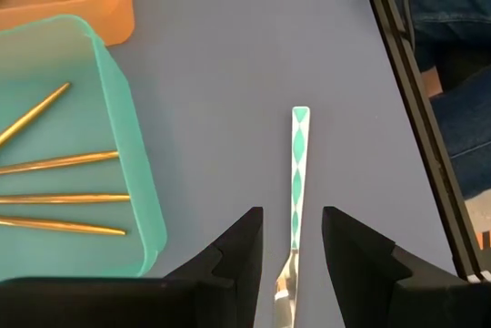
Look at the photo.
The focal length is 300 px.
Query: If the image were flipped only top to bottom, which side of the silver knife located at x=286, y=282 would the utensil located at x=16, y=221 be on, right or left?
Result: left
Query: False or true: from the camera, it is false that the silver knife located at x=286, y=282 is left of the utensil located at x=16, y=221?
Result: true
